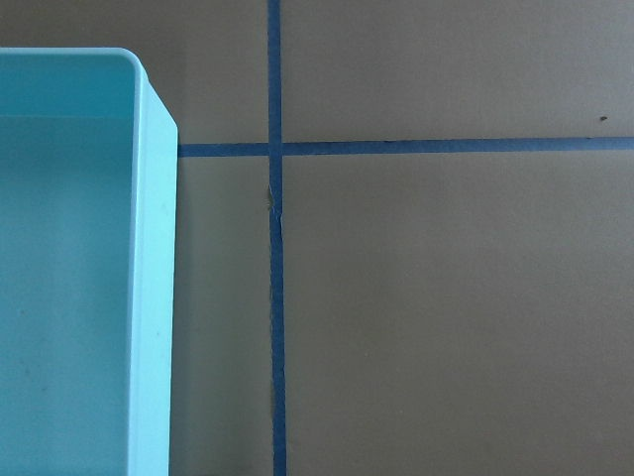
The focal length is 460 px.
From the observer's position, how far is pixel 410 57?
369 mm

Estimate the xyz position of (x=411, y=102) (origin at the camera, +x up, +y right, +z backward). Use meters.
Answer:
(0.107, 0.075, -0.367)

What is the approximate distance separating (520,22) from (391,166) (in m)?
0.16

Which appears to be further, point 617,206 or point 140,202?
point 617,206

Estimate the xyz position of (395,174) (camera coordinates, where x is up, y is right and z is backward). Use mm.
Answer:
(50, 62, -365)

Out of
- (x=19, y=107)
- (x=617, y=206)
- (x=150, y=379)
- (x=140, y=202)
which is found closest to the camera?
(x=140, y=202)

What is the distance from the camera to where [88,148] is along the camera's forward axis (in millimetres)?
358

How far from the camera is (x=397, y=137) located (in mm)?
366

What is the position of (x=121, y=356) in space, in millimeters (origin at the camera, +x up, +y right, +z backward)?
(-92, -151, -352)

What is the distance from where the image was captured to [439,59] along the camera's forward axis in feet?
1.21

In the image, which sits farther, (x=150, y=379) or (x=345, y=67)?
(x=345, y=67)

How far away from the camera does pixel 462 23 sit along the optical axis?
37.0 cm

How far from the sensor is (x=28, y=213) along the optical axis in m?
0.35

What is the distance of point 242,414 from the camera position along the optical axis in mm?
356

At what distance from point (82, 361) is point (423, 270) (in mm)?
273

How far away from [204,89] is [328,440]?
0.960 ft

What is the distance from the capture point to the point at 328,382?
0.36 m

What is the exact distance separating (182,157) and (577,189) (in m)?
0.32

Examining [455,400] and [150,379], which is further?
[455,400]

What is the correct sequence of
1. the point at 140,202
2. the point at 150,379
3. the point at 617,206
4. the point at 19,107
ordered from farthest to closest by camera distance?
the point at 617,206 > the point at 19,107 > the point at 150,379 > the point at 140,202

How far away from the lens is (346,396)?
1.174 feet

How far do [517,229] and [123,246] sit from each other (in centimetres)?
31.0

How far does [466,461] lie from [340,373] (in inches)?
4.73
